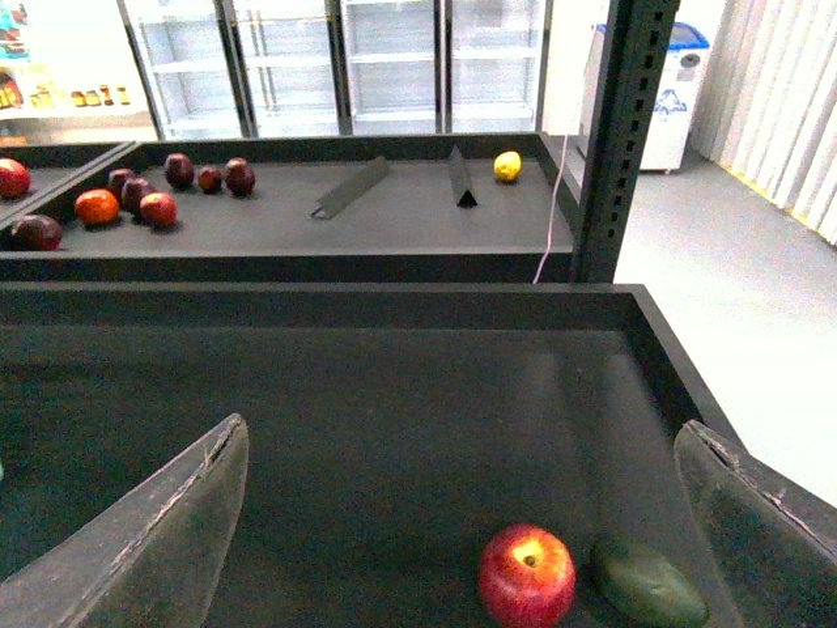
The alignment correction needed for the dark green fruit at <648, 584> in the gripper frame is eighteen centimetres right and thirty-three centimetres down.
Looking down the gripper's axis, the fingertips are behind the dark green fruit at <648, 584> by eighteen centimetres.
